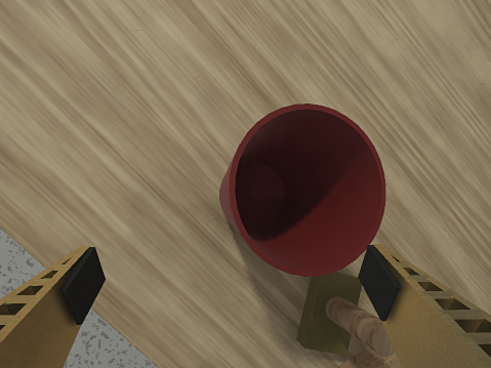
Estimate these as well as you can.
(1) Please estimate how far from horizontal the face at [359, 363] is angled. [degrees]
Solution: 90°
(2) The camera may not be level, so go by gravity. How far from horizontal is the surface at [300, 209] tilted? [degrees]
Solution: 82°
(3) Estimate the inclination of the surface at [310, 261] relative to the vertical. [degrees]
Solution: 7°
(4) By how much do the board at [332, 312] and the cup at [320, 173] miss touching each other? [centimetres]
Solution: 5 centimetres
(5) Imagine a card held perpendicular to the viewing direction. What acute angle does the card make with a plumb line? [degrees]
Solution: 74°
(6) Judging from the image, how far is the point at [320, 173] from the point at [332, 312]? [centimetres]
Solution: 12 centimetres
